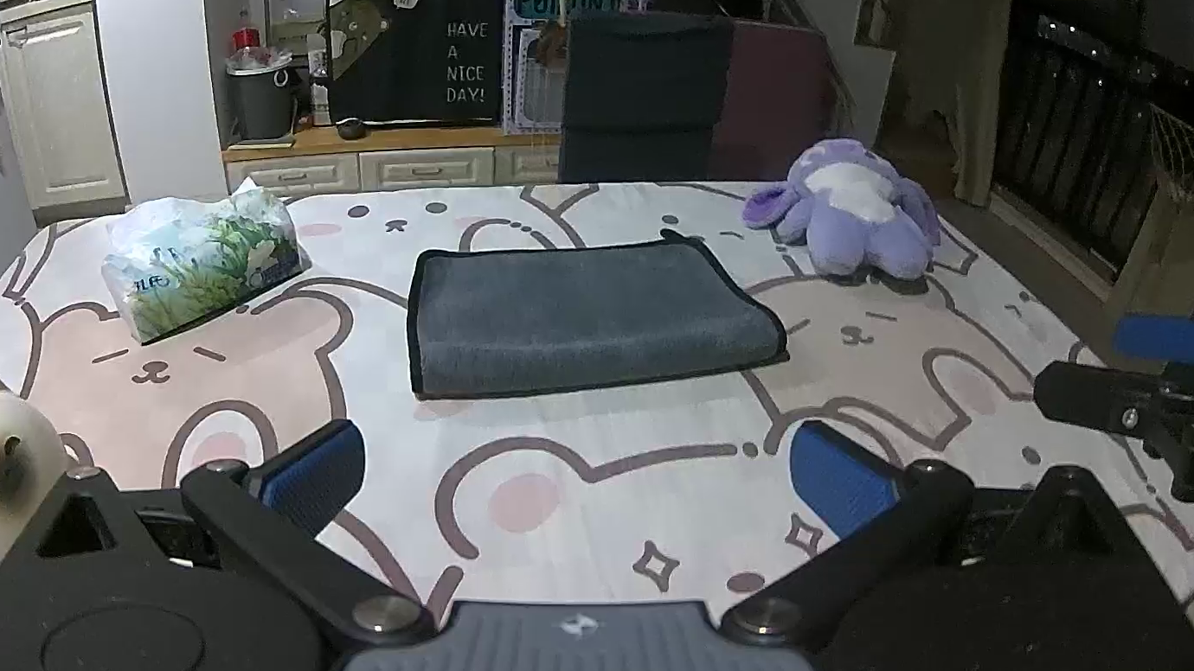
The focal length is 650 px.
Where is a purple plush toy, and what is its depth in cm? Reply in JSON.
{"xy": [845, 201], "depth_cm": 66.2}
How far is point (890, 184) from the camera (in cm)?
69.9
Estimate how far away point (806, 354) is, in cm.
54.1
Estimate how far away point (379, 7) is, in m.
2.000
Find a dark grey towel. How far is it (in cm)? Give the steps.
Position in the image: (503, 322)
Edge pixels: (408, 328), (752, 299)
Span in pixels = √((752 − 408)² + (328 − 299)²) = 345 px
Real span ≈ 30.1 cm
Depth = focal length × real span / span in pixels = 650 × 30.1 / 345 = 56.7 cm
